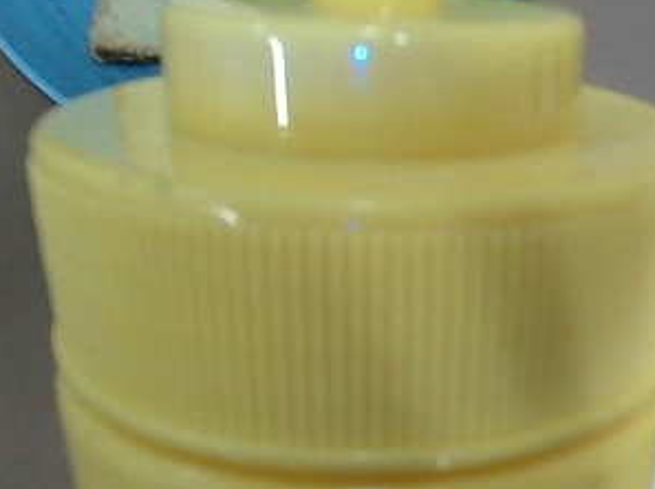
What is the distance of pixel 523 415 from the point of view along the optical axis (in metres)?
0.067

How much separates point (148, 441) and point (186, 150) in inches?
0.93

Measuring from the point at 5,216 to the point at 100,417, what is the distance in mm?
270

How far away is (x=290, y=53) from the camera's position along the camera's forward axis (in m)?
0.068

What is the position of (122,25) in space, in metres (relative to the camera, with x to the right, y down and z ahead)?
(-0.067, -0.072, 0.308)

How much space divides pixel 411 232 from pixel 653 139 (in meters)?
0.221

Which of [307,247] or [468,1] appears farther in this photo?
[468,1]

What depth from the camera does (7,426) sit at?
328 millimetres

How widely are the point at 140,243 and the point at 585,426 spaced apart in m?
0.042

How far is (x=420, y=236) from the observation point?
6.1 cm

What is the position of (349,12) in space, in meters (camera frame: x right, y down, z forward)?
(0.002, -0.019, 0.073)

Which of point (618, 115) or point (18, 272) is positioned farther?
point (18, 272)

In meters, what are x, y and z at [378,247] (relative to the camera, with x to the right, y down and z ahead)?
(0.004, 0.000, 0.061)

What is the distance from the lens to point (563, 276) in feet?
0.214

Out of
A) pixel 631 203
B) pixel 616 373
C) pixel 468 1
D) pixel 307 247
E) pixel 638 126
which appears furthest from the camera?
pixel 638 126

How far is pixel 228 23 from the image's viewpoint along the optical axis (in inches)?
2.80

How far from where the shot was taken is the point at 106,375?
7.2 cm

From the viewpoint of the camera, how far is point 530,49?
20.2cm

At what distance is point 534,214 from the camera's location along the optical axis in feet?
0.206

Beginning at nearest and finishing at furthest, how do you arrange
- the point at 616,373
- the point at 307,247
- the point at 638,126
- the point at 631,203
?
1. the point at 307,247
2. the point at 616,373
3. the point at 631,203
4. the point at 638,126

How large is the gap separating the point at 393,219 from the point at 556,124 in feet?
0.533

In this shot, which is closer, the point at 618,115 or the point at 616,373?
the point at 616,373
